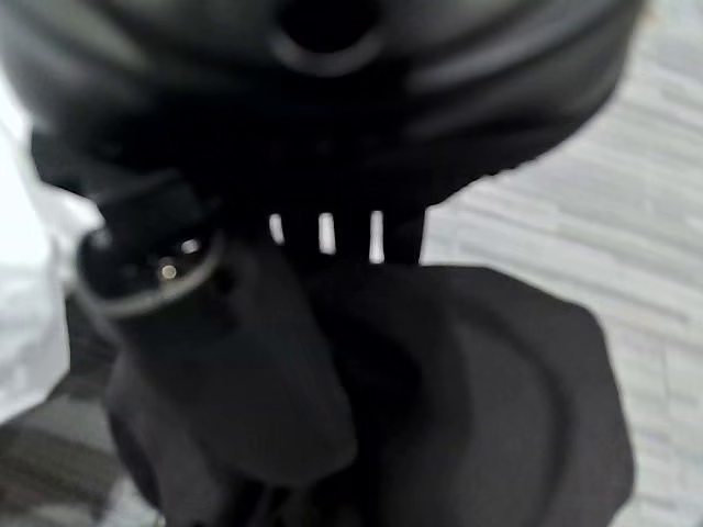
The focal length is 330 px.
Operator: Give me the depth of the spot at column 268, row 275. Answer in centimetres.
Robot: 6.5
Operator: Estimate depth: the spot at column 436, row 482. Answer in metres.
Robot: 0.086
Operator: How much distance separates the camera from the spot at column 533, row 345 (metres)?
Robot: 0.098
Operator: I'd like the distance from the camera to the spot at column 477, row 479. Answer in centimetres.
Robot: 8.6
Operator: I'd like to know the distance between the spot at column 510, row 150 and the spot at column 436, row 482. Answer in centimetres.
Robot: 8.1
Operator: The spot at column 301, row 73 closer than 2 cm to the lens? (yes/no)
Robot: no
